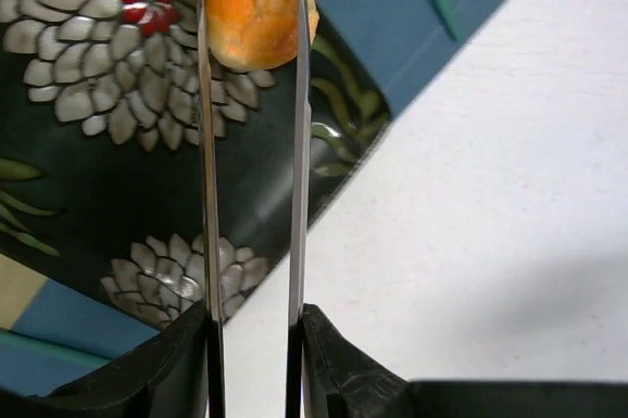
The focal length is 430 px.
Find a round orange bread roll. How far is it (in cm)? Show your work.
Position in the image: (252, 33)
Edge pixels: (209, 35), (297, 35)
Span in the image = 297 − 209 = 88 px
Physical span ≈ 3.8 cm
Depth = focal length × physical span ÷ span in the image = 430 × 3.8 ÷ 88 = 18.6 cm
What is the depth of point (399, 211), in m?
0.315
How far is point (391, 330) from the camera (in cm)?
37.0
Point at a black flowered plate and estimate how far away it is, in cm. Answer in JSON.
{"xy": [66, 160], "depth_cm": 21.8}
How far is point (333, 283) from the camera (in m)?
0.325
